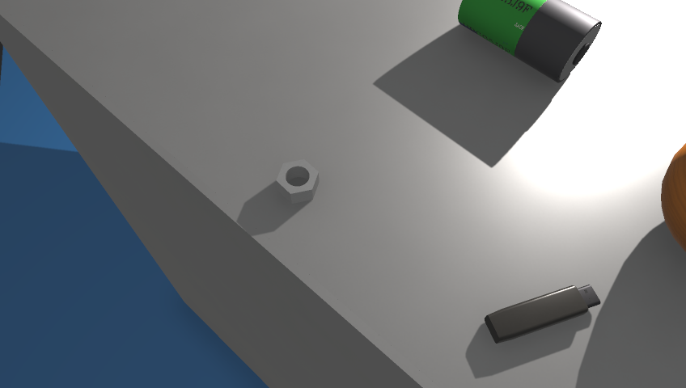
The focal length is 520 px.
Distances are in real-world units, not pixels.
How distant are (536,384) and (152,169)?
0.672 feet

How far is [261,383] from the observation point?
71.9cm

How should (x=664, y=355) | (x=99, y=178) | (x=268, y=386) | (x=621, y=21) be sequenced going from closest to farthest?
(x=664, y=355) < (x=621, y=21) < (x=99, y=178) < (x=268, y=386)

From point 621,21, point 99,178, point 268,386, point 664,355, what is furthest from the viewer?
point 268,386

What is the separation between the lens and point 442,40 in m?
0.28

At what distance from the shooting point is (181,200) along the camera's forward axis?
27.0 cm

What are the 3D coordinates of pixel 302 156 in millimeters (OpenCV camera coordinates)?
(-18, -17, 238)

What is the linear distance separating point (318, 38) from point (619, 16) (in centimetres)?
16.9

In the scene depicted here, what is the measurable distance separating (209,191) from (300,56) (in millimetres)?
90

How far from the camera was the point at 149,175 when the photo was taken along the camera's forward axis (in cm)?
28.8

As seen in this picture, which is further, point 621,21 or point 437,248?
point 621,21

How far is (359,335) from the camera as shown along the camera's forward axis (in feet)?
0.65

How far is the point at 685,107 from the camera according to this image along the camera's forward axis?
257mm

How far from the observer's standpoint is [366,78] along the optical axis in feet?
0.86

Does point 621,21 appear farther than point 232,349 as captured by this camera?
No

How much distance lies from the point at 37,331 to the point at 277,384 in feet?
1.32

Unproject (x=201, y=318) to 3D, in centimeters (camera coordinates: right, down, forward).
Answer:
(-20.5, 18.1, 75.5)

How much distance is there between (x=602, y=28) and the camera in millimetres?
286

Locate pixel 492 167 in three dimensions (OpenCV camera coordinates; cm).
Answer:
(6.8, -1.2, 23.6)

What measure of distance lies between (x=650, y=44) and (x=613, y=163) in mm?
88

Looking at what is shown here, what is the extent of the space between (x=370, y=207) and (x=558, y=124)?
0.10m

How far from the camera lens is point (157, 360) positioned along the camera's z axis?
0.73 m
